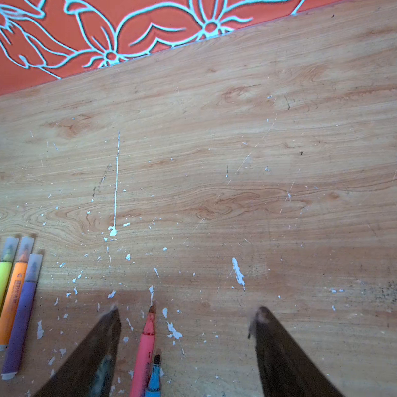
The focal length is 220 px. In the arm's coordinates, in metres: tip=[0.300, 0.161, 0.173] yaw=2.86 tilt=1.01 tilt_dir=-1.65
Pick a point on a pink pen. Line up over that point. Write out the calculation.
Pink pen: at (146, 340)
Where the gripper would land: (232, 322)
Gap right in the picture ~ -0.087 m
Gap up in the picture ~ -0.015 m
Picture right, in the arm's axes = (cos(yaw), sin(yaw)) = (cos(2.86), sin(2.86)) = (-0.961, 0.278)
Picture up, in the arm's axes = (-sin(yaw), cos(yaw)) = (-0.278, -0.961)
Move = gap right * picture right + gap up * picture up = -0.087 * (-0.961, 0.278) + (-0.015) * (-0.278, -0.961) = (0.088, -0.010) m
Goal = tip + move = (0.300, 0.161) + (0.088, -0.010) = (0.388, 0.151) m
Length of the move = sqrt(0.088**2 + (-0.010)**2) = 0.089 m
Lined up already (within 0.02 m)? 0.089 >= 0.02, so no
